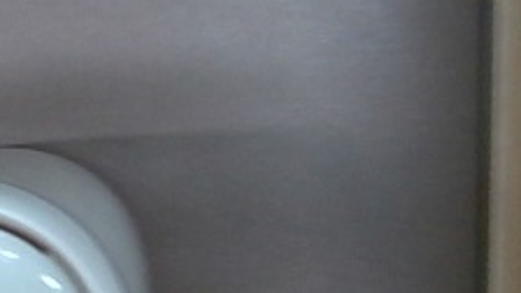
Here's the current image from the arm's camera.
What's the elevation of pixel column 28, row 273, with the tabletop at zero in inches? 5.3 inches.
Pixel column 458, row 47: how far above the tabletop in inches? 0.0 inches.
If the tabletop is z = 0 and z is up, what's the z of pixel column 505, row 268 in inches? 0.7 inches.
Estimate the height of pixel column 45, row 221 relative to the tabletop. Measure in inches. 5.0 inches.
